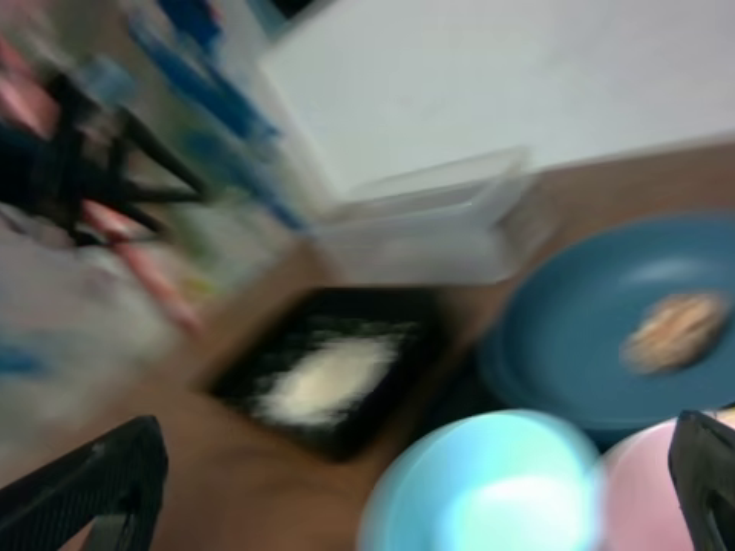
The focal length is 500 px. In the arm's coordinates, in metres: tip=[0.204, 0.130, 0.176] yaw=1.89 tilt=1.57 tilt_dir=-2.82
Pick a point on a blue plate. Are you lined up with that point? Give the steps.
Blue plate: at (556, 372)
Where the gripper would land if it went straight down: below the picture
Offset right in the picture ≈ 0.016 m
Offset up in the picture ≈ 0.223 m
Picture right, in the arm's axes = (cos(yaw), sin(yaw)) = (cos(1.89), sin(1.89)) = (-0.314, 0.949)
Picture up, in the arm's axes = (-sin(yaw), cos(yaw)) = (-0.949, -0.314)
Move = offset right × picture right + offset up × picture up = 0.016 × (-0.314, 0.949) + 0.223 × (-0.949, -0.314) = (-0.217, -0.055) m
New position = tip + move = (0.204, 0.130) + (-0.217, -0.055) = (-0.013, 0.075) m
Length of the move = √((-0.217)² + (-0.055)²) = 0.224 m
Lined up (within 0.02 m)? 0.224 ≥ 0.02, so no
